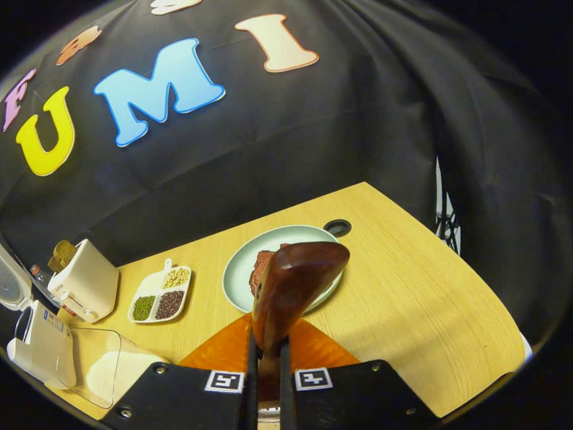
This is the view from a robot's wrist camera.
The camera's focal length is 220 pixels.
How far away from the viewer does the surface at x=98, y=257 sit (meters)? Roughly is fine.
about 0.40 m

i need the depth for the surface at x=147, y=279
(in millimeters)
about 394 mm

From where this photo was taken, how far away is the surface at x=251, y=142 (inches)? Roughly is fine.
about 20 in

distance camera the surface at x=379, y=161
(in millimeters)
about 544 mm

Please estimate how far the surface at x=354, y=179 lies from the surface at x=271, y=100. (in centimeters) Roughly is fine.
about 34 cm

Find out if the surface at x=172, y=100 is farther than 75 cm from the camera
no

